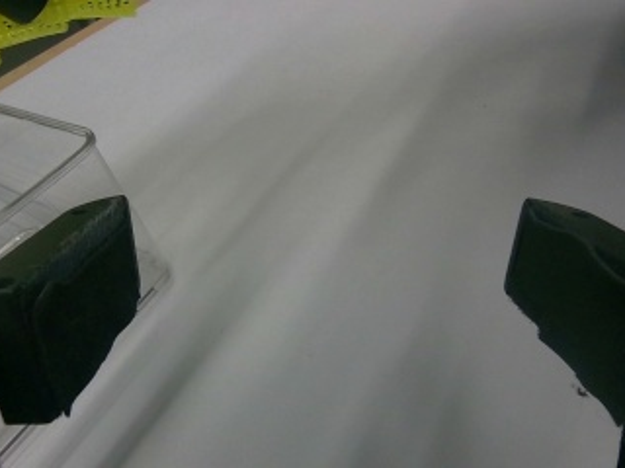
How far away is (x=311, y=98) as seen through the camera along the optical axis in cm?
28.7

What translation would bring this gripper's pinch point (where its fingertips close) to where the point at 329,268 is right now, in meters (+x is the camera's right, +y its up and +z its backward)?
(0.002, -0.009, -0.075)

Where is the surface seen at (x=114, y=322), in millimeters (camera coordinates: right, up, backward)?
(-40, -18, -83)

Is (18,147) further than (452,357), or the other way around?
(18,147)

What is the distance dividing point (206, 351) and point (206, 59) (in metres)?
0.276

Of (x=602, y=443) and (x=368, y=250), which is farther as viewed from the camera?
(x=368, y=250)

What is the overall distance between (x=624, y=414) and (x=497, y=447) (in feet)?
0.240

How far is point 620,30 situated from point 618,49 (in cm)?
2.7

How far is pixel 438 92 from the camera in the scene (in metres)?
0.268

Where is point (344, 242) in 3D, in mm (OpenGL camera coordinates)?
(15, -4, -196)

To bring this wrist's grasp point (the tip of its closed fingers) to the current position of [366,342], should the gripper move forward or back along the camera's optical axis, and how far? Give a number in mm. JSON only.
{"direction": "forward", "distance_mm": 48}

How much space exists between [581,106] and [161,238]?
0.785ft

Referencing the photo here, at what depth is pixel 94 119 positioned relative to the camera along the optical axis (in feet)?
1.034

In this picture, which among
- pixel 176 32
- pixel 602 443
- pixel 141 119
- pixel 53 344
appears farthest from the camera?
pixel 176 32

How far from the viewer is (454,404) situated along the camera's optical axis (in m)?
0.142

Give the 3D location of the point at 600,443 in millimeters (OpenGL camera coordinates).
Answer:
(85, -62, -129)

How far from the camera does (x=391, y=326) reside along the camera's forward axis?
164 millimetres

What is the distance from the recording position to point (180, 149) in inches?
10.61

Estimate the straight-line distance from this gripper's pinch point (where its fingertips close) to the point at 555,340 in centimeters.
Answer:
5.3

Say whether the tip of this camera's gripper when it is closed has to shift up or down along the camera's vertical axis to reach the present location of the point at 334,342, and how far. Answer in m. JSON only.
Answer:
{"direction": "down", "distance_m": 0.035}

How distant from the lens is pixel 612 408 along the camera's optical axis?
0.071 m

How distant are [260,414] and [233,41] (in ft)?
1.074

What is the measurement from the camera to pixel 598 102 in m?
0.240

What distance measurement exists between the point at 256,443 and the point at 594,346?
0.108 metres

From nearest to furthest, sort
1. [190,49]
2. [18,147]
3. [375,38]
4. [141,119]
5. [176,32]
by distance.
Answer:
[18,147] < [141,119] < [375,38] < [190,49] < [176,32]

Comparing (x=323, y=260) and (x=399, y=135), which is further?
(x=399, y=135)

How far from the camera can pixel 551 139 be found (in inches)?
8.83
